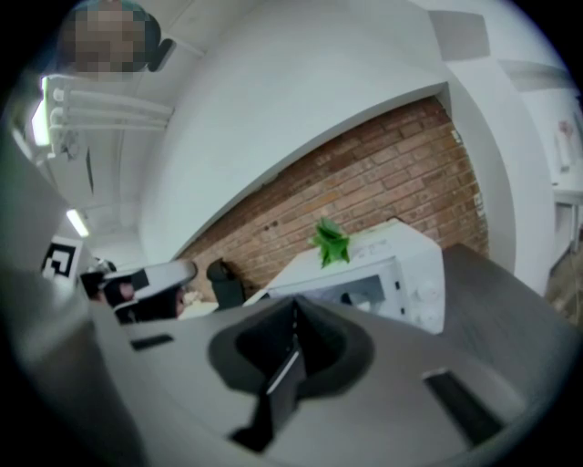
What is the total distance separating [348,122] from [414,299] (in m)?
0.593

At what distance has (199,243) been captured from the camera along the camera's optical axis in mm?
1186

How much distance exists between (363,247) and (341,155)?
443 millimetres

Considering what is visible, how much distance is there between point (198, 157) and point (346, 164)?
3.120ft

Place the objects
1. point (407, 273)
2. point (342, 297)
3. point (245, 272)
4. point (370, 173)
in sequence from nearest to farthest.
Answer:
point (407, 273) → point (342, 297) → point (370, 173) → point (245, 272)

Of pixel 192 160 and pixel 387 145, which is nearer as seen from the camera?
pixel 387 145

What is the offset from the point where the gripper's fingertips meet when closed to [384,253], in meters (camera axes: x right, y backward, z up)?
(0.198, -0.148, 0.006)

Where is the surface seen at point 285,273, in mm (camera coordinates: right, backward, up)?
(-27, -448, -143)

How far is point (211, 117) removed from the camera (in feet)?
2.166

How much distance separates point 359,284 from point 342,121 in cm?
62.2

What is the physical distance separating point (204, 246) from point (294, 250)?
94.2 cm

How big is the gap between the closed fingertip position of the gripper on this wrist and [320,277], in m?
0.218

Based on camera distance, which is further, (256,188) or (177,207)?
(177,207)

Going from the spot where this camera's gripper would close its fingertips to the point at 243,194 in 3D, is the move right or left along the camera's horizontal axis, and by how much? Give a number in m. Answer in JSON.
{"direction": "left", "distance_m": 0.272}

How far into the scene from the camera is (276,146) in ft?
1.753

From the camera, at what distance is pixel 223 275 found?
855 mm

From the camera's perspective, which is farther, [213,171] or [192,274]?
[213,171]

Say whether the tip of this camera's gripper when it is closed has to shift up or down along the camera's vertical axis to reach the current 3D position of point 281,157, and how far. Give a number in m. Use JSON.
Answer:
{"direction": "up", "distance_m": 0.361}

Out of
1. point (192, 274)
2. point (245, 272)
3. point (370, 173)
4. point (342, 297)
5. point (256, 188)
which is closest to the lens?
point (192, 274)

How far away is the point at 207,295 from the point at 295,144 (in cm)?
177.8

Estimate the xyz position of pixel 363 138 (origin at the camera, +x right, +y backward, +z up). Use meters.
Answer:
(0.305, -0.500, 0.407)

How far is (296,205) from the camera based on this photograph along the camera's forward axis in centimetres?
69.6

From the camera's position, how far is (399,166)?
1.529ft

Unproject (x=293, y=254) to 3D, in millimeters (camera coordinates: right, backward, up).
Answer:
(1, -763, -137)

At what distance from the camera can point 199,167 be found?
0.780m

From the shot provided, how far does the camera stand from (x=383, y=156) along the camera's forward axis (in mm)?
486

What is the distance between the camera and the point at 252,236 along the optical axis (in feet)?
2.836
